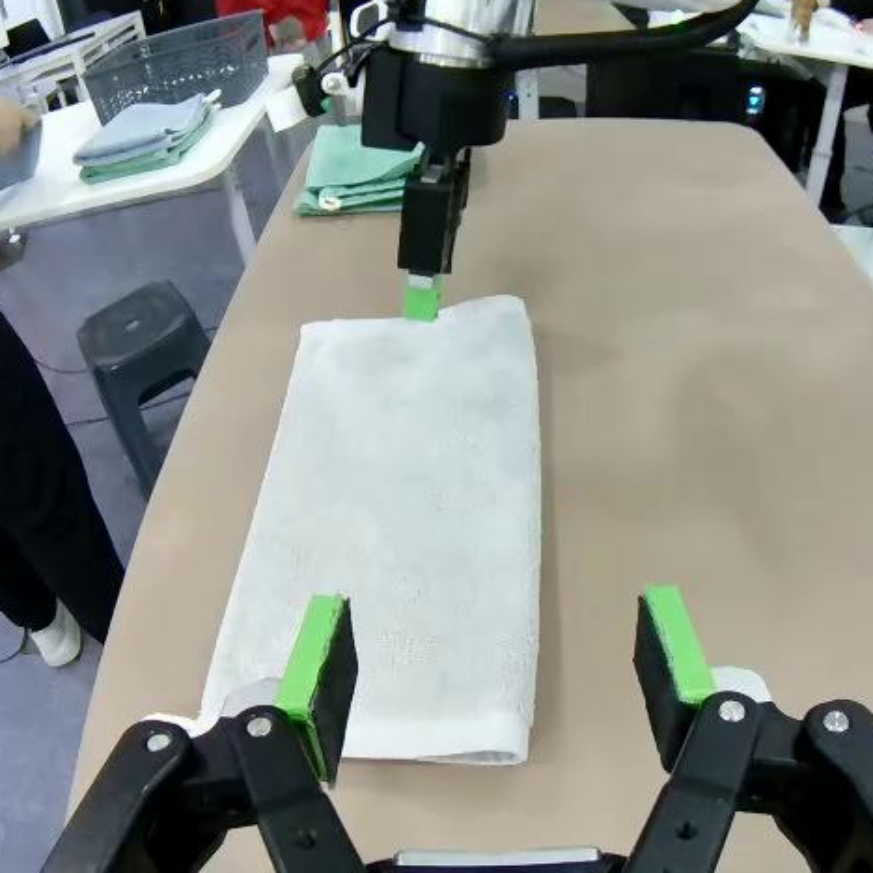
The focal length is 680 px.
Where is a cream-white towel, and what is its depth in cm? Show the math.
Position in the image: (401, 498)
Opposite edges: (253, 518), (540, 532)
Size in the image = √((540 - 253)² + (532 - 518)²) = 287 px
Real size ≈ 18.4 cm
Distance from the camera = focal length · real size / size in the image = 680 · 18.4 / 287 = 43.6 cm
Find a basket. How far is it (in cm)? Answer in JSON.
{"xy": [183, 64], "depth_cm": 90.9}
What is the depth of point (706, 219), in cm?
64.1
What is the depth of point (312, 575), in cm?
38.7
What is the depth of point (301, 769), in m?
0.089
